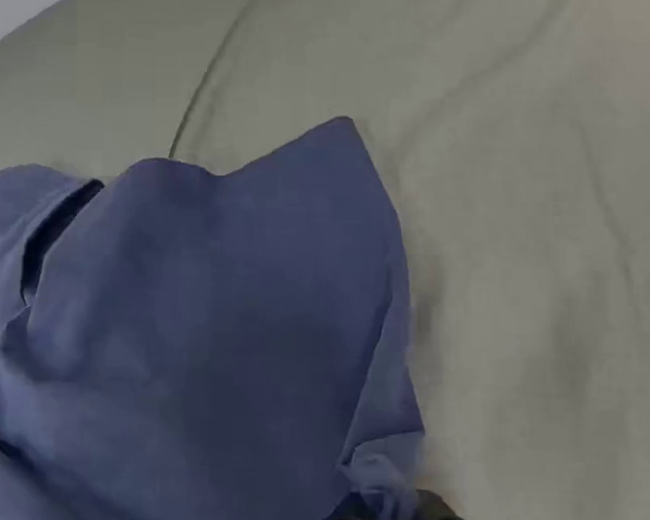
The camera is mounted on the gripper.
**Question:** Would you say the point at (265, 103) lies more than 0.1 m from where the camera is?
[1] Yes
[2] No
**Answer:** [1] Yes

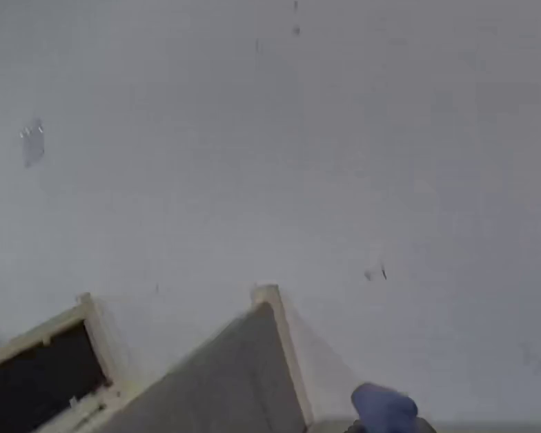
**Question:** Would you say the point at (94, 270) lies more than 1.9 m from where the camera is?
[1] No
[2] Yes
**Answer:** [1] No

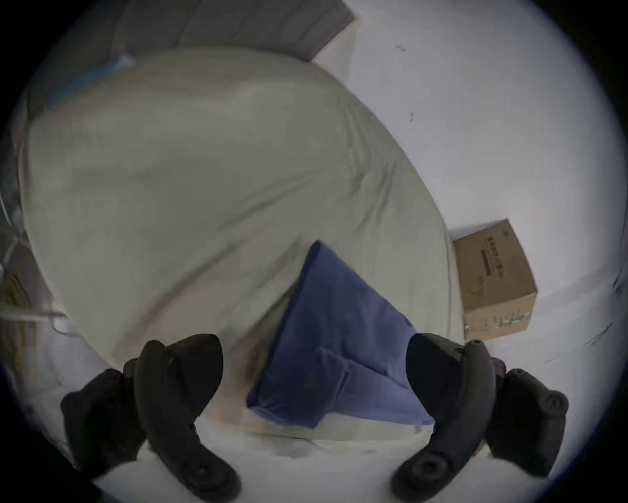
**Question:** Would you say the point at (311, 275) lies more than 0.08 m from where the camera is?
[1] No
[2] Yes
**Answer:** [2] Yes

